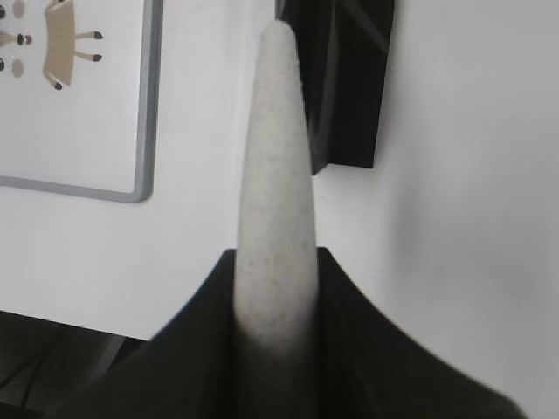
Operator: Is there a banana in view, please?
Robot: No, there isn't.
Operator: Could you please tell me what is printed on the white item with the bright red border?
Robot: Its border is grey, not red.
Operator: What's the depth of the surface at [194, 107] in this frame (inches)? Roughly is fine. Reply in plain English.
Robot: Measured from the camera, the surface at [194, 107] is 12 inches away.
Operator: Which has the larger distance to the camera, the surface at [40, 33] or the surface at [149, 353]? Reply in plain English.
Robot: Depth comparison of the surface at [40, 33] and the surface at [149, 353]: the farther is the surface at [40, 33].
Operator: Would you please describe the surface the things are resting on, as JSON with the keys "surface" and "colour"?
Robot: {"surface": "smooth, flat tabletop", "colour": "white"}
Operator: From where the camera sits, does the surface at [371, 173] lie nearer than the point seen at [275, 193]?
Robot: nope
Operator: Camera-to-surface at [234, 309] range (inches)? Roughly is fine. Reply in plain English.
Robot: Seen from the camera, the surface at [234, 309] lies at a depth of 4 inches.
